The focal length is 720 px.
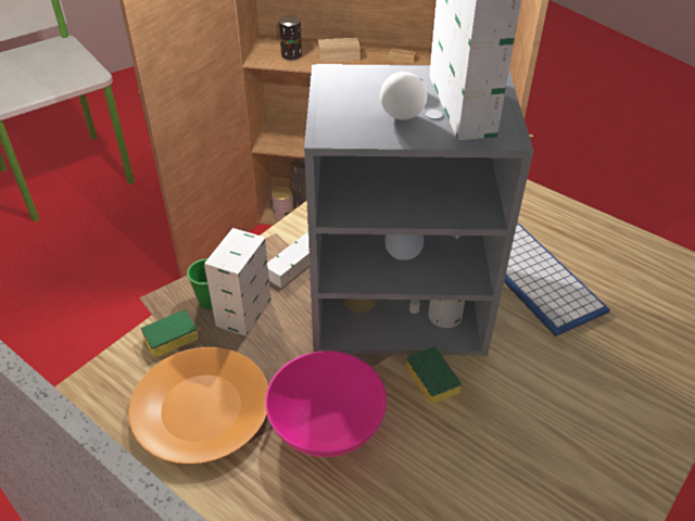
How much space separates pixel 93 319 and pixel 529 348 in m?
1.520

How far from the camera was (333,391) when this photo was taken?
1.223 m

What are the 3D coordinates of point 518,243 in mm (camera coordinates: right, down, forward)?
(355, -35, 1488)

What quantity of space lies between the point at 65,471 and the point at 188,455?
42.8 centimetres

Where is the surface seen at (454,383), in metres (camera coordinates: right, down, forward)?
(0.181, 0.209, 1.214)

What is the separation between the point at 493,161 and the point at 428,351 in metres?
0.348

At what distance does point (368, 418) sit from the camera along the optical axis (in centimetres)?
117.3

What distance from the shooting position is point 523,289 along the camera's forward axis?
1.391 meters

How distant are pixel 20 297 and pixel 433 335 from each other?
1.633 meters

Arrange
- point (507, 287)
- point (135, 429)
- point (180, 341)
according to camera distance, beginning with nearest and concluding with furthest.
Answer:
1. point (135, 429)
2. point (180, 341)
3. point (507, 287)

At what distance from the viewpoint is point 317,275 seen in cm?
116.2

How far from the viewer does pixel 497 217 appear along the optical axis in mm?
1105

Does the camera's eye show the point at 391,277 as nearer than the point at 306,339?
Yes

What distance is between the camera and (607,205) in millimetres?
2733

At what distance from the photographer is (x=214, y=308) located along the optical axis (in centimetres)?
130.4

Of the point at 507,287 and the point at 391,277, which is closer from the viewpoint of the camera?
the point at 391,277

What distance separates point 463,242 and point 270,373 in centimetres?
41.3

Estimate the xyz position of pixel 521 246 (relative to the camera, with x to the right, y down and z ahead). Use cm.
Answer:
(36.0, -2.8, 148.1)

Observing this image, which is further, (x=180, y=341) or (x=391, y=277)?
(x=180, y=341)

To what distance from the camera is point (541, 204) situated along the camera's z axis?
63.21 inches

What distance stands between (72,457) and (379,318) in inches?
30.06

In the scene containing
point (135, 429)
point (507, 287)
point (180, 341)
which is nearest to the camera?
point (135, 429)

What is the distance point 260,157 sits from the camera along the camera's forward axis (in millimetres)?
2547
